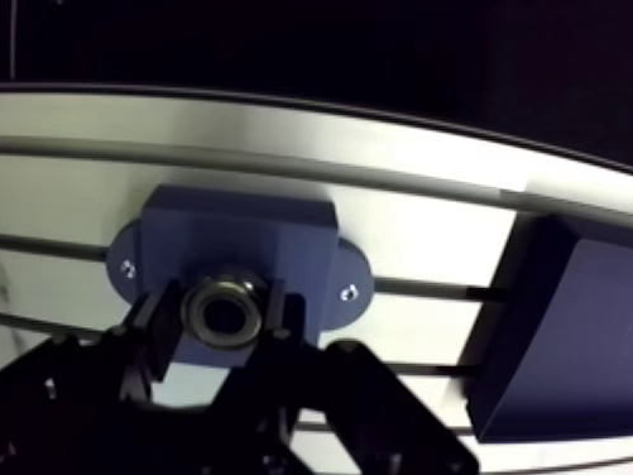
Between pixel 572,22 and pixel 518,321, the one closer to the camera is pixel 572,22.
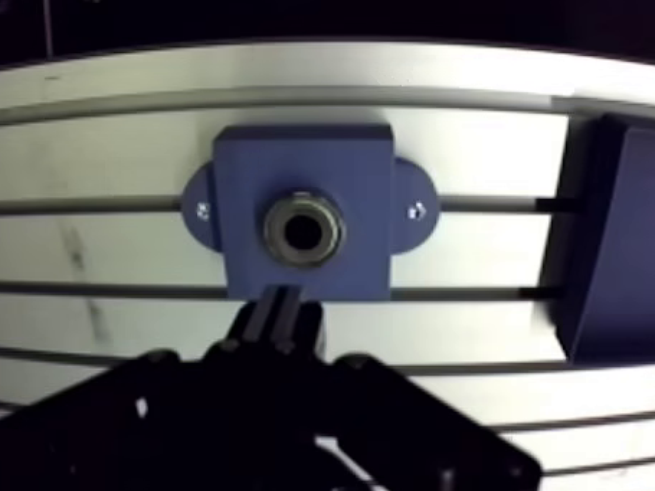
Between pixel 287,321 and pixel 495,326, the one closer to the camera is pixel 287,321.
